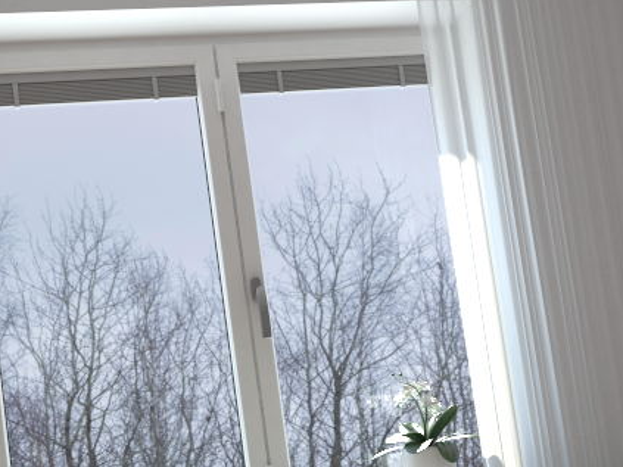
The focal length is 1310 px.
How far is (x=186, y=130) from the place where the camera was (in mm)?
3906

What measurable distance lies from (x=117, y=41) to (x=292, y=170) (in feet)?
2.03

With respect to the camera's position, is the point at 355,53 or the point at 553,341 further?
the point at 355,53

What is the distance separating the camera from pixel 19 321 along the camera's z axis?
145 inches

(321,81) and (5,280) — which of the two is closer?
(5,280)

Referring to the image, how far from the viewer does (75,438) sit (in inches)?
144

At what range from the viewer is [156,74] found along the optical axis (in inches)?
154

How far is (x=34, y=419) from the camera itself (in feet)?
11.9

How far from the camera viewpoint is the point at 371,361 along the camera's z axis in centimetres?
387

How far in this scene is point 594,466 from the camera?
3590 millimetres

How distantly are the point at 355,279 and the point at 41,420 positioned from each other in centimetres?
99

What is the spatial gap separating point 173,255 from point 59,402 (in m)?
0.53

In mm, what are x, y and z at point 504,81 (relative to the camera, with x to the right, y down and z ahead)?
(555, -434, 3769)

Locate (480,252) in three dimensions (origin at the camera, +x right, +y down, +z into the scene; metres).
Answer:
(0.47, 0.05, 3.65)

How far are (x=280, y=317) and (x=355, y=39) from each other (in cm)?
89

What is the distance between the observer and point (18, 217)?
12.3ft

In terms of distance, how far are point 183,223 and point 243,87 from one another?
0.45 metres

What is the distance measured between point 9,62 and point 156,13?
0.44m

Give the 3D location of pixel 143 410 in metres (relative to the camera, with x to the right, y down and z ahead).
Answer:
(-0.47, 0.50, 3.70)

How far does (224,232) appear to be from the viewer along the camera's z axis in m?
3.82
